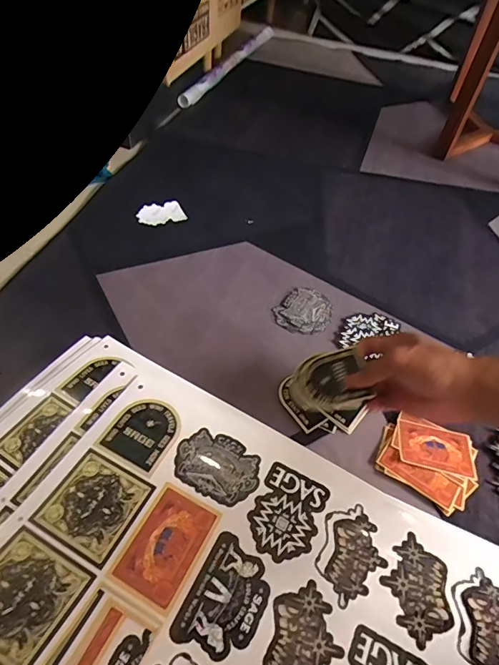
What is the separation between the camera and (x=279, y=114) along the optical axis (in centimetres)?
96.1

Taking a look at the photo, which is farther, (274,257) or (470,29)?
(470,29)

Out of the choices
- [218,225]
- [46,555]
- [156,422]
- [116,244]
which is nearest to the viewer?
[46,555]

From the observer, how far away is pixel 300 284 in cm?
60.1

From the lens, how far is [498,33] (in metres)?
0.739

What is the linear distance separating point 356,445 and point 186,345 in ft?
0.732

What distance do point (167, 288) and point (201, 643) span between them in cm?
40.1

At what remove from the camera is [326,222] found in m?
0.690

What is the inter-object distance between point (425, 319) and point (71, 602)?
0.508 metres

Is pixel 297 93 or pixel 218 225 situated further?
pixel 297 93

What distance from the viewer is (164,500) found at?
36.5 cm

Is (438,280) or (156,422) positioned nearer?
(156,422)

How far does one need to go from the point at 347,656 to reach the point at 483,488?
0.222 m

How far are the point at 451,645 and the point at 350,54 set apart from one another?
4.457 feet

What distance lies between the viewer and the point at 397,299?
0.596 meters

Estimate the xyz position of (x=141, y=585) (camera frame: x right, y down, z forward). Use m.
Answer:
(-0.083, 0.194, 0.325)

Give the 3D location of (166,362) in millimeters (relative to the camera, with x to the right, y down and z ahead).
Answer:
(-95, 34, 485)

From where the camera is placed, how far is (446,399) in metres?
0.368

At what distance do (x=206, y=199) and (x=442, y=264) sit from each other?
39.7cm

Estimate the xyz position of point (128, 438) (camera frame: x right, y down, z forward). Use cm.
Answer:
(-11.3, 9.9, 39.5)

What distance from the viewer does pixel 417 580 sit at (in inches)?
13.37

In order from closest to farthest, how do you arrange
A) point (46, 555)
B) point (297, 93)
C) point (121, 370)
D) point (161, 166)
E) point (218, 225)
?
point (46, 555) → point (121, 370) → point (218, 225) → point (161, 166) → point (297, 93)

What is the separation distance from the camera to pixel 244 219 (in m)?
0.692
